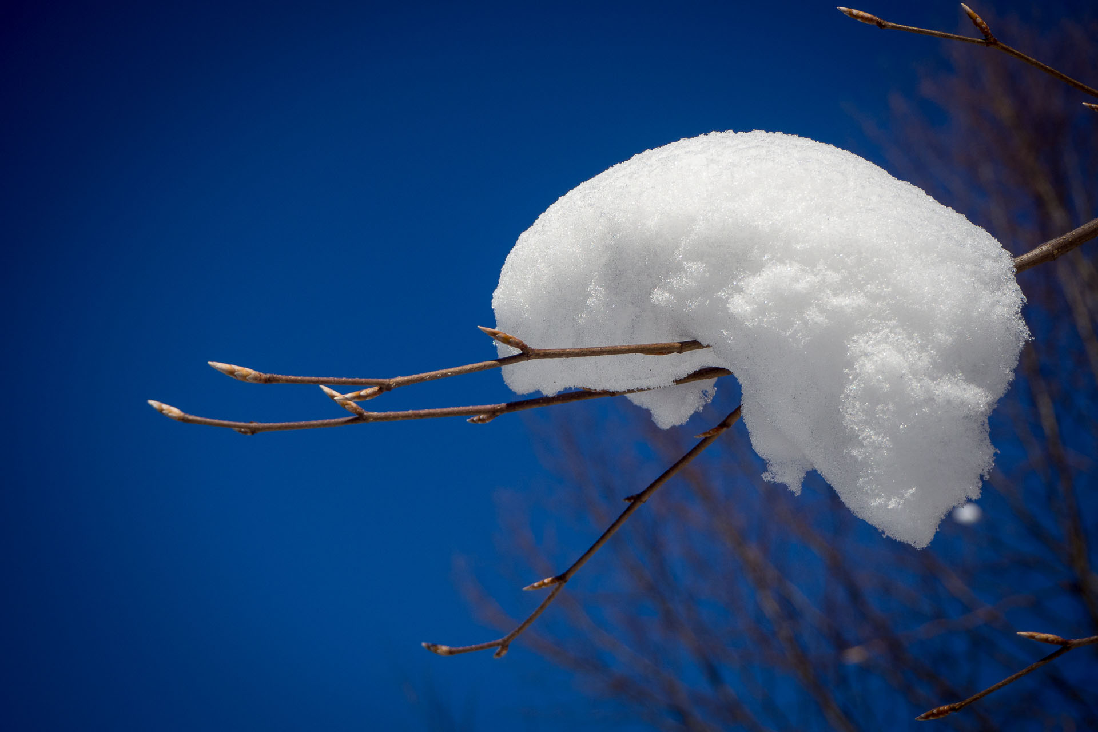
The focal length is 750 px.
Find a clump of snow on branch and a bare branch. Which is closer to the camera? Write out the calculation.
Clump of snow on branch: pixel (782, 311), depth ≈ 24.8 cm
Bare branch: pixel (416, 415), depth ≈ 22.5 cm
Compare the depths: 22.5 < 24.8
Closer to the camera: bare branch
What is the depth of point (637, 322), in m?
0.280
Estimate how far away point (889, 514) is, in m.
0.237
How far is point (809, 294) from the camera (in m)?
0.247
